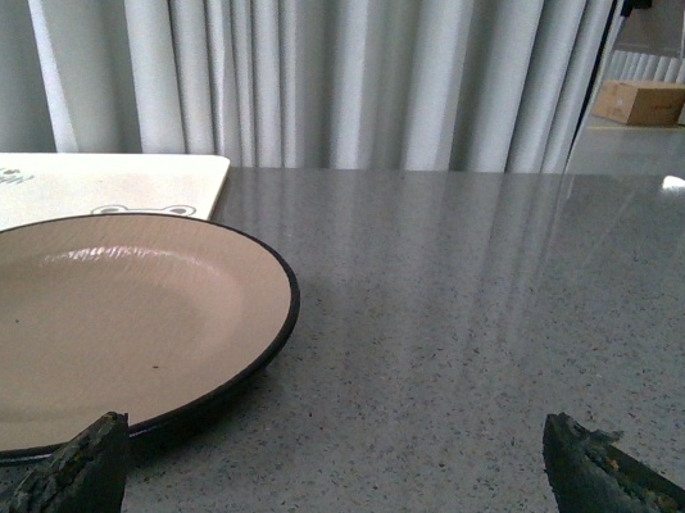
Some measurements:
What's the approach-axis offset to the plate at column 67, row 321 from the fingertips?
18.0 cm

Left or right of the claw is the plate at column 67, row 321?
left

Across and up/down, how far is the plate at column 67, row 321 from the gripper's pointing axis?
13.5 cm to the left; 8.3 cm down

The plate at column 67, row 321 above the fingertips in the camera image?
yes

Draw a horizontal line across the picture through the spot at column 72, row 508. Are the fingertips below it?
no

